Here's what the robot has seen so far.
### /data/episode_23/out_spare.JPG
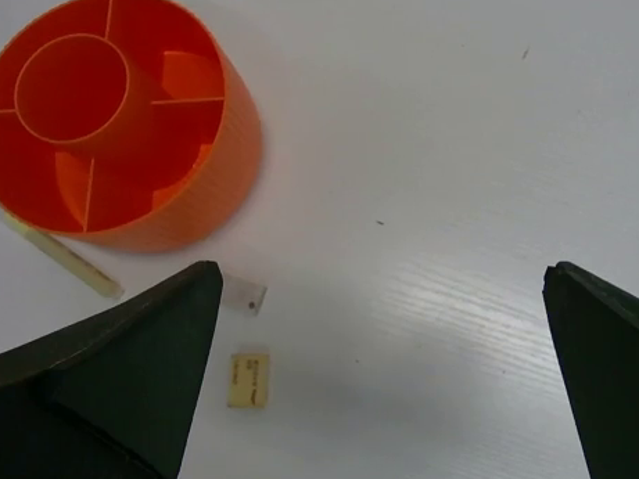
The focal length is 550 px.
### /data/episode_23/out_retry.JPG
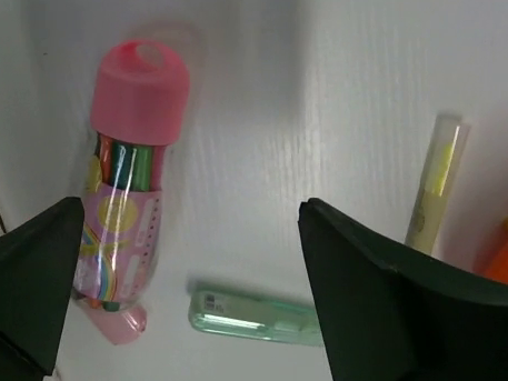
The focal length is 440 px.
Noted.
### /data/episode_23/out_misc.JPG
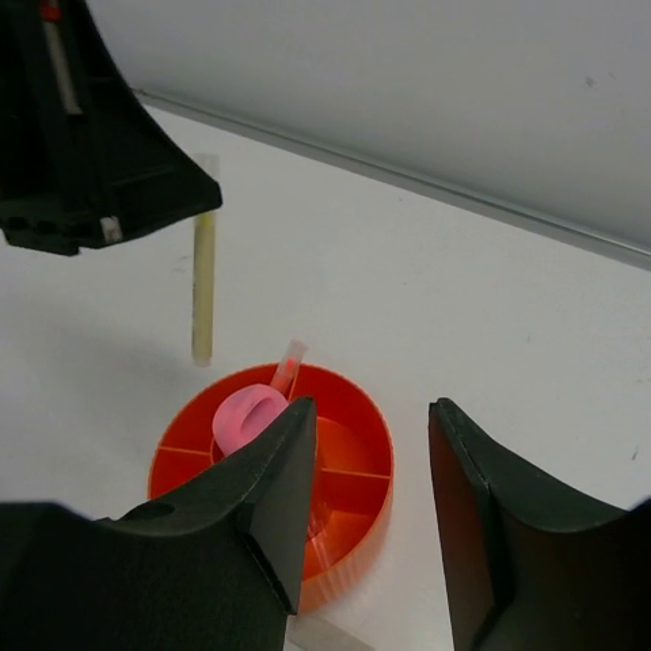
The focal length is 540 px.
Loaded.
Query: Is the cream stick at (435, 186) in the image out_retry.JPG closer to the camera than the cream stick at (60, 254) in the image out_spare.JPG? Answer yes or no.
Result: Yes
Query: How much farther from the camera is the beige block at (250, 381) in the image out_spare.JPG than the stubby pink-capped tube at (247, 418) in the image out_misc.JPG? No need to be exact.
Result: 71 millimetres
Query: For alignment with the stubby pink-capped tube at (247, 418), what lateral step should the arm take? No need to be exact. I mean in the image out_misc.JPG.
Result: 65 millimetres left
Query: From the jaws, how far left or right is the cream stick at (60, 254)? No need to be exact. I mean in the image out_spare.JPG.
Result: 226 millimetres left
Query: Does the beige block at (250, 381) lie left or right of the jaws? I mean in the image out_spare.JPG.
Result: Left
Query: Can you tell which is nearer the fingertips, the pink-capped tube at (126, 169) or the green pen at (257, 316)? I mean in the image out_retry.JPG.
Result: The pink-capped tube
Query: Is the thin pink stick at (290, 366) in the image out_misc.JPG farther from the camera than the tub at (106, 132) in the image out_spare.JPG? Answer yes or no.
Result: Yes
